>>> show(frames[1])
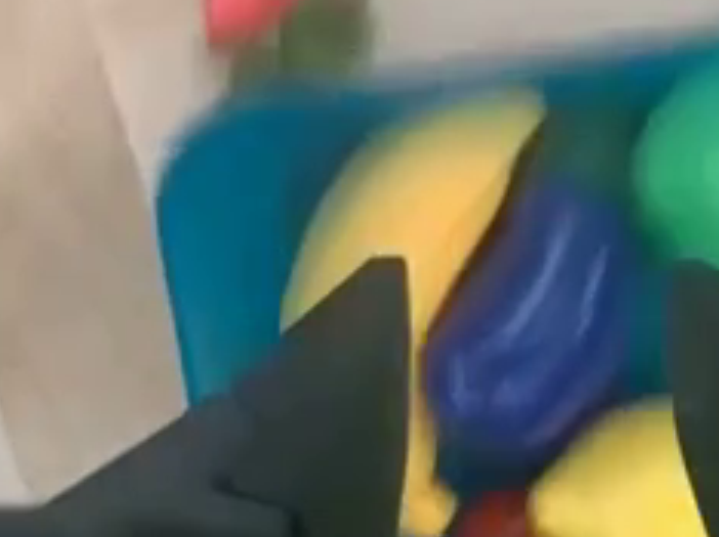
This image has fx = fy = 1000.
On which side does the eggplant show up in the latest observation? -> right
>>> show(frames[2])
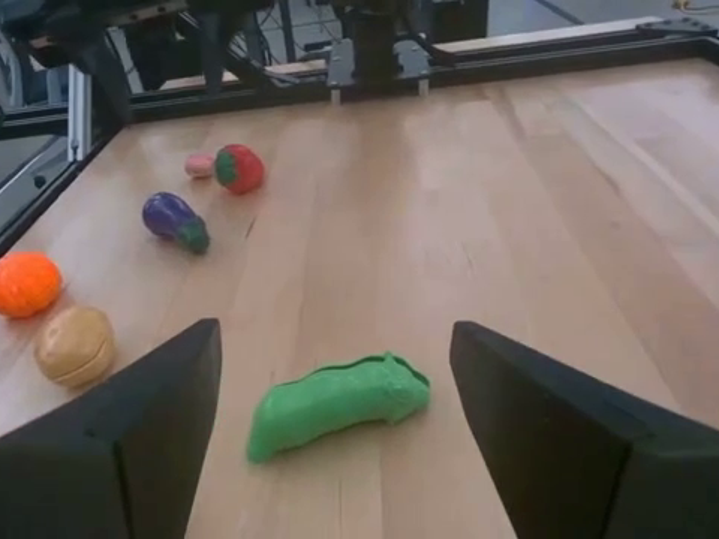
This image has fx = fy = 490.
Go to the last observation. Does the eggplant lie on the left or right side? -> left
